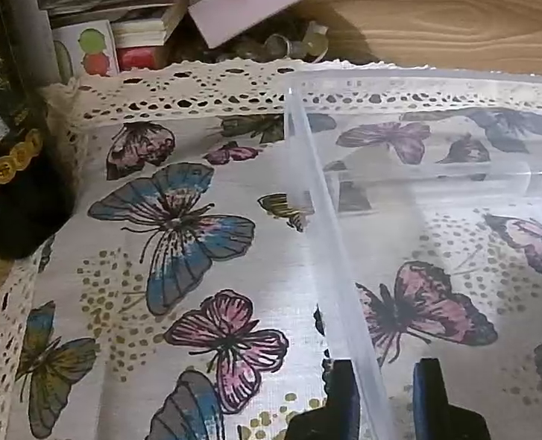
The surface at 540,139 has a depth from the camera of 0.242m.
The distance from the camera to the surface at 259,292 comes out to 0.206m.
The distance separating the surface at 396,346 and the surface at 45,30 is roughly 0.248m.
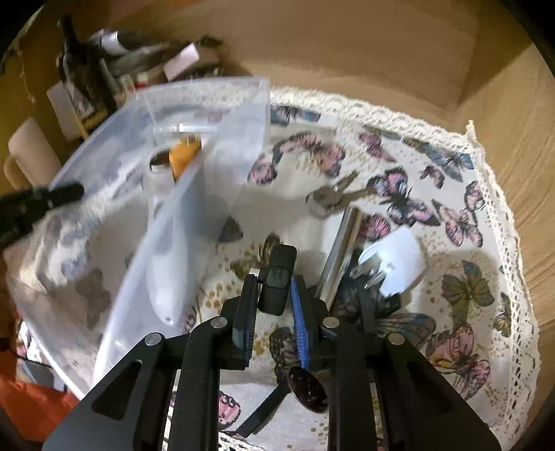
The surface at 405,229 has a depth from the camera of 0.122m.
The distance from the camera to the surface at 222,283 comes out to 0.140m.
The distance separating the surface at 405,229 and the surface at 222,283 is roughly 0.129m.
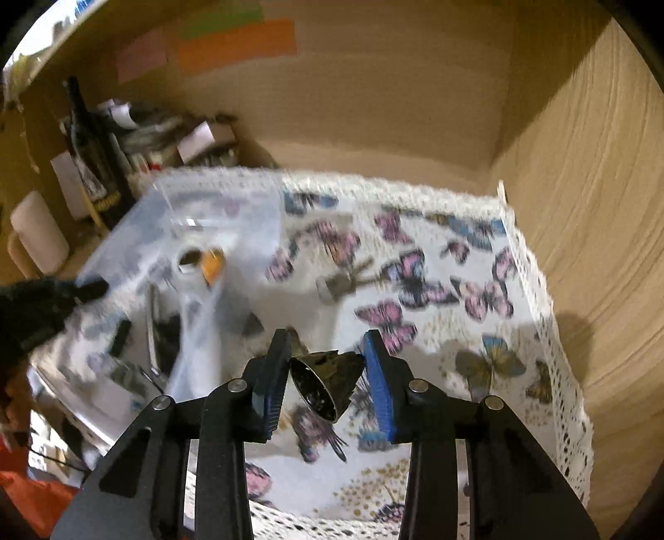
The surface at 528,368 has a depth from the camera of 0.167m.
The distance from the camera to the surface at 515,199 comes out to 0.256m.
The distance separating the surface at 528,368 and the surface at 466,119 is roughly 0.338m.
